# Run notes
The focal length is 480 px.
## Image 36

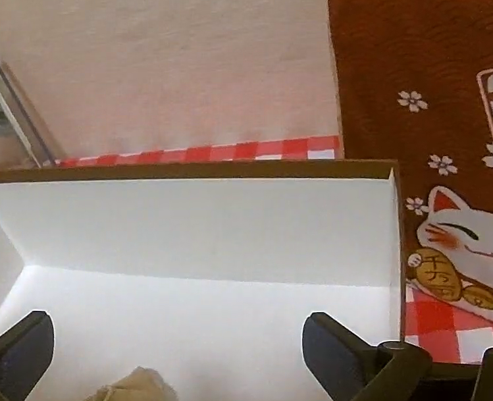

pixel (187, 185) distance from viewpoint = 326 mm
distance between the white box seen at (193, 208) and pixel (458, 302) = 198 mm
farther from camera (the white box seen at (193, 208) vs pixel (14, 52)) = pixel (14, 52)
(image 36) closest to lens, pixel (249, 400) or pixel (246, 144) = pixel (249, 400)
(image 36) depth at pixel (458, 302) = 317 mm
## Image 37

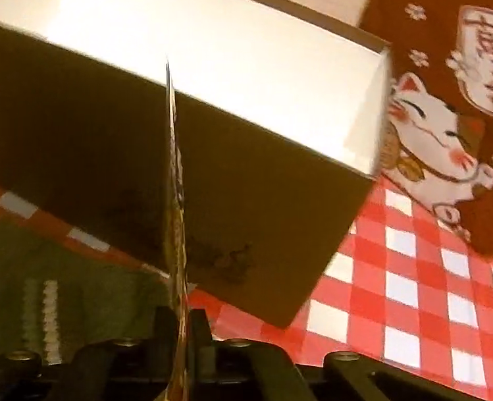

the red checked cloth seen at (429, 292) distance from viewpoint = 357 mm
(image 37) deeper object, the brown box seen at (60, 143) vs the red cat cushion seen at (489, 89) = the red cat cushion
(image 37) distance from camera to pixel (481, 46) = 362 mm
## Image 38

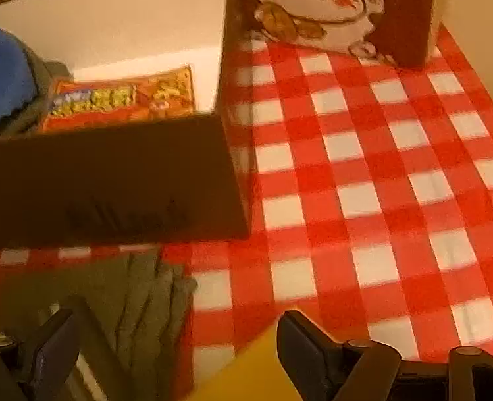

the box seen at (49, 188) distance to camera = 304 mm
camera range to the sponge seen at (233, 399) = 241 mm
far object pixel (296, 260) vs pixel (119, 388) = pixel (296, 260)
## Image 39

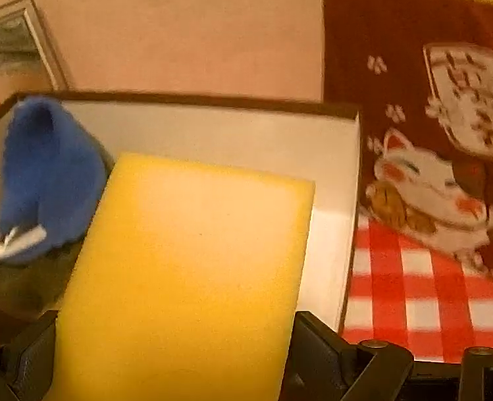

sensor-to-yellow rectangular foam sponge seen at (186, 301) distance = 124 mm
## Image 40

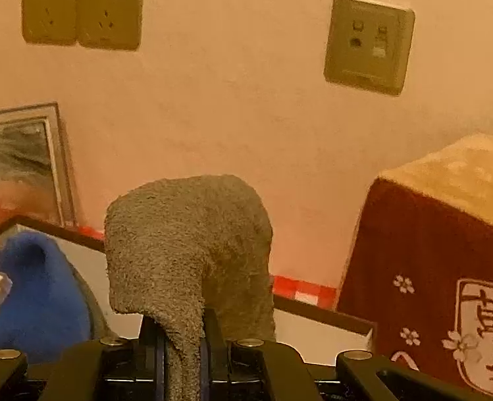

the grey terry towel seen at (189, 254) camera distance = 124 mm
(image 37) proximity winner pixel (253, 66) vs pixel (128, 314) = pixel (128, 314)
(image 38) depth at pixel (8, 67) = 429 mm
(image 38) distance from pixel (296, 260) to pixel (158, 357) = 111 mm
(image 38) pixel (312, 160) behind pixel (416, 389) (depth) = 295 mm
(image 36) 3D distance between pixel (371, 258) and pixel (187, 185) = 136 mm
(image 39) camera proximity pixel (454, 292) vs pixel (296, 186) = pixel (296, 186)
